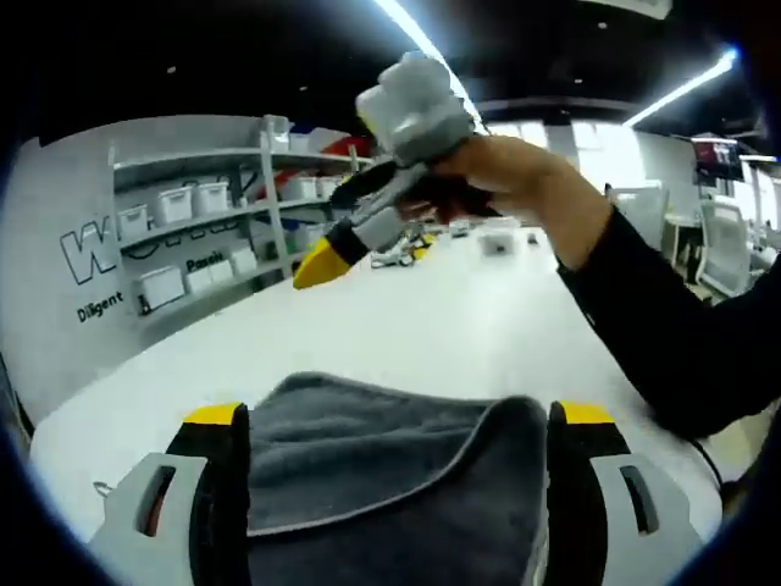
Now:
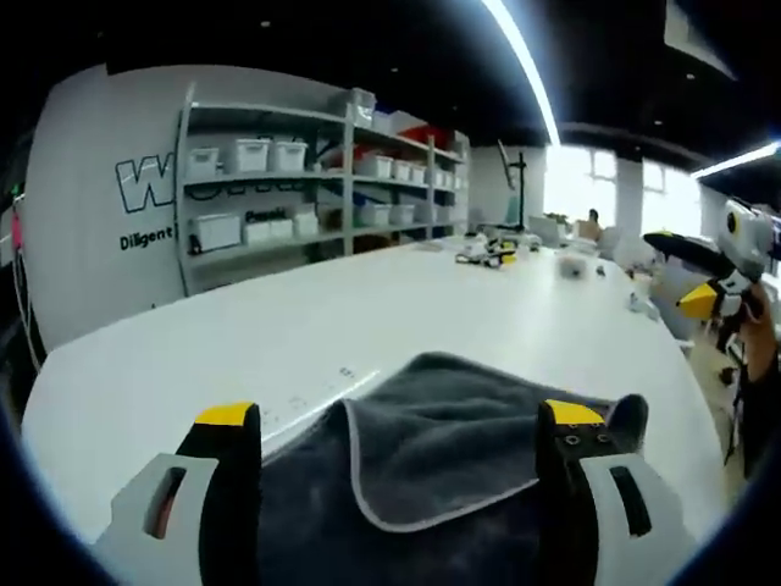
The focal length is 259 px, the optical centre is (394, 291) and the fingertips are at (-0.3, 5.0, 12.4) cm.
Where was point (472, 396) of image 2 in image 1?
[327, 414]
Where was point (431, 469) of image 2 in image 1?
[266, 490]
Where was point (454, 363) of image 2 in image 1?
[317, 381]
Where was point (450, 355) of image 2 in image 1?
[315, 374]
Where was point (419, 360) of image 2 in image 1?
[285, 382]
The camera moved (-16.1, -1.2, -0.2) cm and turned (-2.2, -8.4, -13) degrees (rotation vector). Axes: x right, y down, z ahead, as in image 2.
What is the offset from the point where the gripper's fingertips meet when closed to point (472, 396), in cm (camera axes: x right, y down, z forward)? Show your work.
Same point in image 1: (327, 414)
Lens distortion: too large to triangulate
Depth by eye: about 28.9 cm
Right of the camera: about 9.6 cm
Down from the camera: about 12.8 cm
Offset = (right, down, depth) - fingertips = (9.6, 12.8, 28.9) - (-0.3, 5.0, 12.4) = (9.9, 7.8, 16.5) cm
Between the fingers? no
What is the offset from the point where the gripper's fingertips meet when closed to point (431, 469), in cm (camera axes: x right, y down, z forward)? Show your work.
Same point in image 1: (266, 490)
Lens distortion: too large to triangulate
Depth by eye: about 18.5 cm
Right of the camera: about 3.2 cm
Down from the camera: about 15.4 cm
Offset = (right, down, depth) - fingertips = (3.2, 15.4, 18.5) - (-0.3, 5.0, 12.4) = (3.5, 10.4, 6.1) cm
Between the fingers? no
